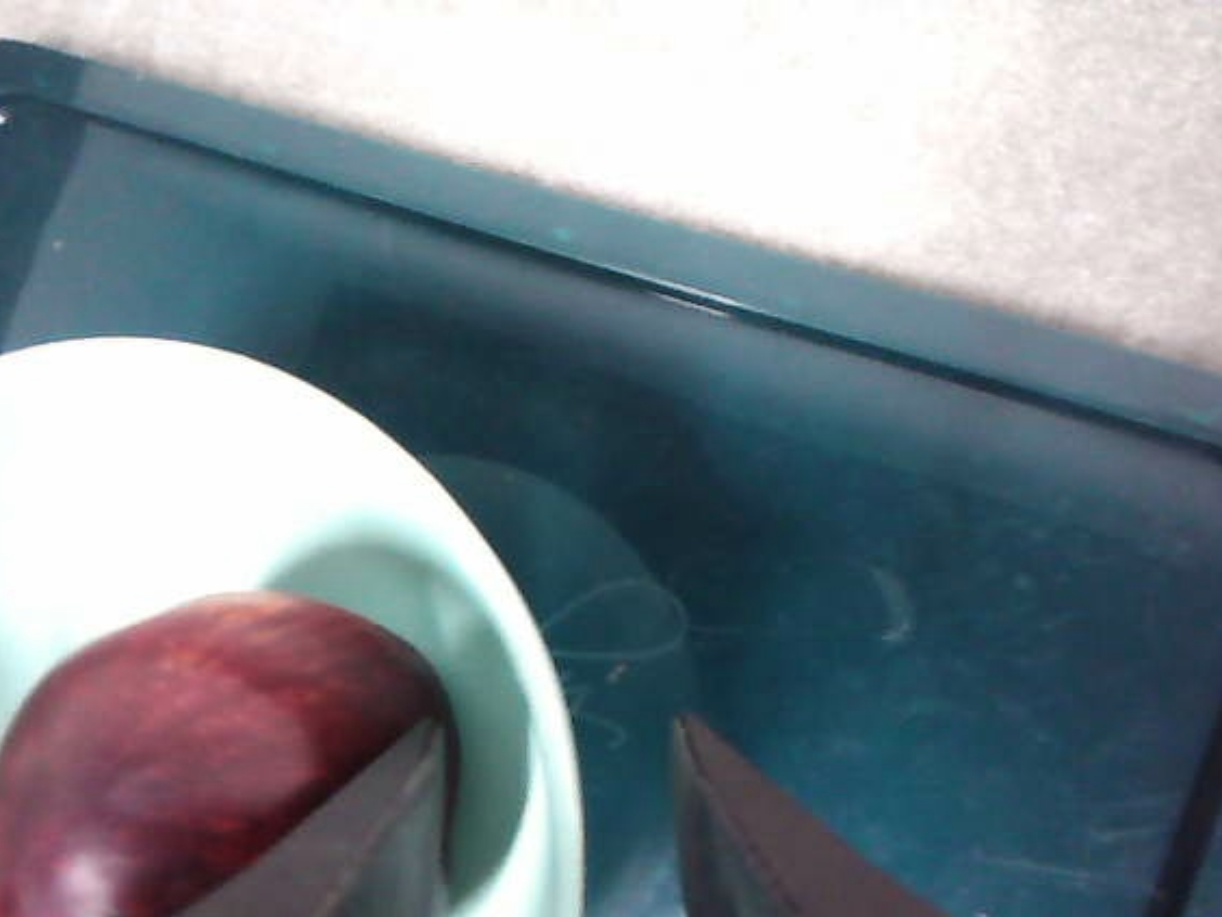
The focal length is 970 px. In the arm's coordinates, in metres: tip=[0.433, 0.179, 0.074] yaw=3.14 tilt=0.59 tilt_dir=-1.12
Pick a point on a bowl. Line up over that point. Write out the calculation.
Bowl: at (66, 488)
Spot straight below the gripper: (560, 752)
Gap right in the image: about -0.072 m
Gap up in the image: about 0.035 m
Image right, in the arm's axes = (cos(yaw), sin(yaw)) = (cos(3.14), sin(3.14)) = (-1.000, 0.002)
Image up, in the arm's axes = (-sin(yaw), cos(yaw)) = (-0.002, -1.000)
Move = gap right * image right + gap up * image up = -0.072 * (-1.000, 0.002) + 0.035 * (-0.002, -1.000) = (0.072, -0.035) m
Goal = tip + move = (0.433, 0.179) + (0.072, -0.035) = (0.505, 0.144) m
Distance to move = sqrt(0.072^2 + (-0.035)^2) = 0.080 m
Lined up already (within 0.02 m)? 0.080 >= 0.02, so no
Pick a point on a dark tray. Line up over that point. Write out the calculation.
Dark tray: at (889, 530)
Spot straight below the gripper: (560, 752)
Gap right in the image: about 0.042 m
Gap up in the image: about 0.032 m
Image right, in the arm's axes = (cos(yaw), sin(yaw)) = (cos(3.14), sin(3.14)) = (-1.000, 0.002)
Image up, in the arm's axes = (-sin(yaw), cos(yaw)) = (-0.002, -1.000)
Move = gap right * image right + gap up * image up = 0.042 * (-1.000, 0.002) + 0.032 * (-0.002, -1.000) = (-0.042, -0.032) m
Goal = tip + move = (0.433, 0.179) + (-0.042, -0.032) = (0.391, 0.147) m
Distance to move = sqrt((-0.042)^2 + (-0.032)^2) = 0.053 m
Lined up already (within 0.02 m)? 0.053 >= 0.02, so no
